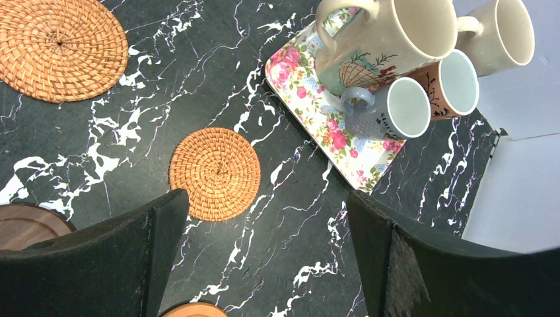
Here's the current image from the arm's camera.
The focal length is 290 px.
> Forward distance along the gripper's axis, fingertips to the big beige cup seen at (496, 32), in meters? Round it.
~0.24 meters
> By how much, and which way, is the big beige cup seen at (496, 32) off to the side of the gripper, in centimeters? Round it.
Right: 26 centimeters
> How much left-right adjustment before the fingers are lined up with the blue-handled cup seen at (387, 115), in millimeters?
Right: 125 millimeters
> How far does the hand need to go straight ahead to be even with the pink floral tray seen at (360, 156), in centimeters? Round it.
~17 centimeters
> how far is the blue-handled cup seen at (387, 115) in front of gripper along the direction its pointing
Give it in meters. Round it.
~0.15 meters
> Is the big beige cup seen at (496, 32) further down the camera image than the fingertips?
No
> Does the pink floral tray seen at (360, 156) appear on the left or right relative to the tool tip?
Right
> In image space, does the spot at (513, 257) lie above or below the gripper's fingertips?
Below
